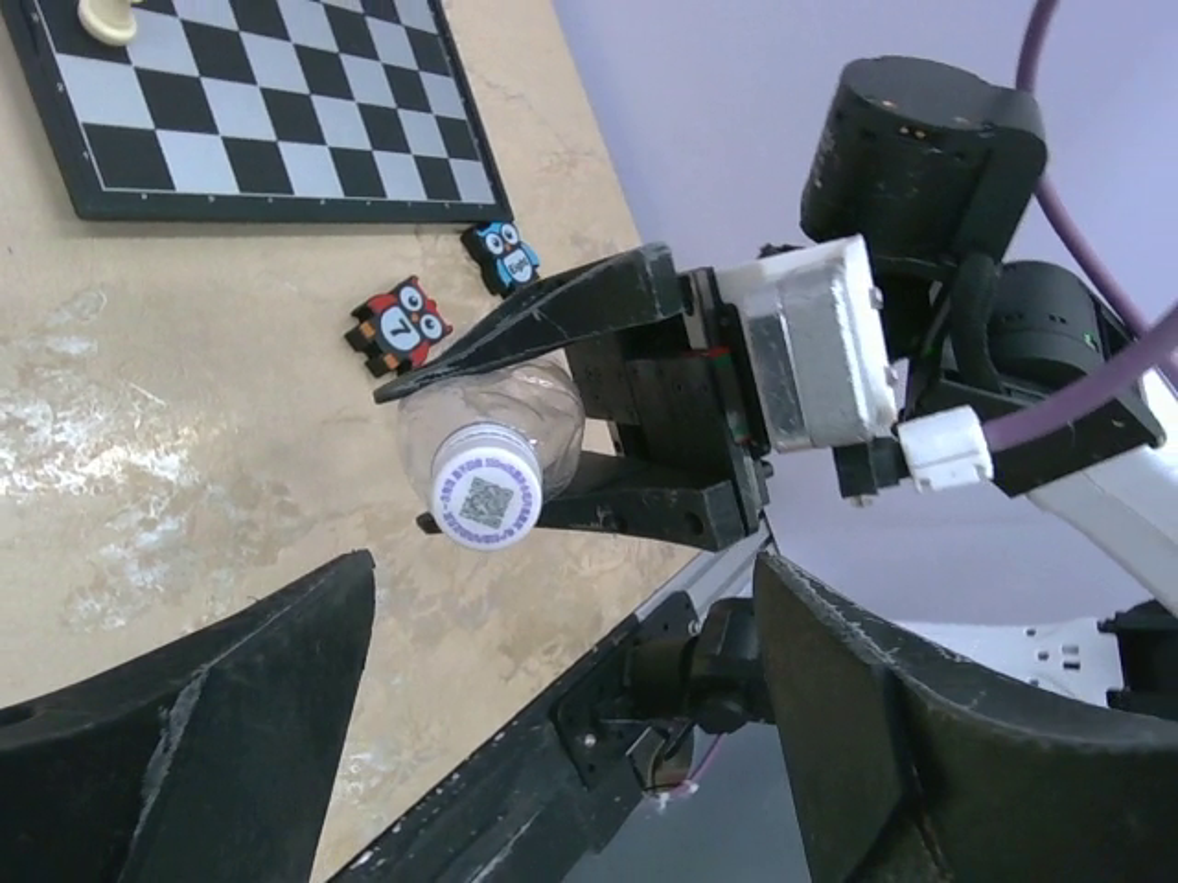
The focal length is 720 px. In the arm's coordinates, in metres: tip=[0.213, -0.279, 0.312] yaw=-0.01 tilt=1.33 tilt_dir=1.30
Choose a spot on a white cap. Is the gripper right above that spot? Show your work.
White cap: pixel (488, 477)
Where the gripper would land: (118, 657)
Error right in the image ≈ 0.012 m
Error up in the image ≈ 0.032 m
Image right, in the arm's axes = (cos(yaw), sin(yaw)) = (cos(-0.01), sin(-0.01)) = (1.000, -0.010)
Image up, in the arm's axes = (-sin(yaw), cos(yaw)) = (0.010, 1.000)
Move = error right × image right + error up × image up = 0.012 × (1.000, -0.010) + 0.032 × (0.010, 1.000) = (0.012, 0.032) m
New position = tip + move = (0.213, -0.279) + (0.012, 0.032) = (0.225, -0.247) m
Distance to move = √(0.012² + 0.032²) = 0.034 m
Lined up (within 0.02 m)? 0.034 ≥ 0.02, so no
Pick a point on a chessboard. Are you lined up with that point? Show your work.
Chessboard: pixel (280, 111)
Where the gripper would land: (118, 657)
Error right in the image ≈ 0.010 m
Error up in the image ≈ 0.329 m
Image right, in the arm's axes = (cos(yaw), sin(yaw)) = (cos(-0.01), sin(-0.01)) = (1.000, -0.010)
Image up, in the arm's axes = (-sin(yaw), cos(yaw)) = (0.010, 1.000)
Move = error right × image right + error up × image up = 0.010 × (1.000, -0.010) + 0.329 × (0.010, 1.000) = (0.013, 0.329) m
New position = tip + move = (0.213, -0.279) + (0.013, 0.329) = (0.226, 0.050) m
Distance to move = √(0.013² + 0.329²) = 0.329 m
Lined up (within 0.02 m)? 0.329 ≥ 0.02, so no
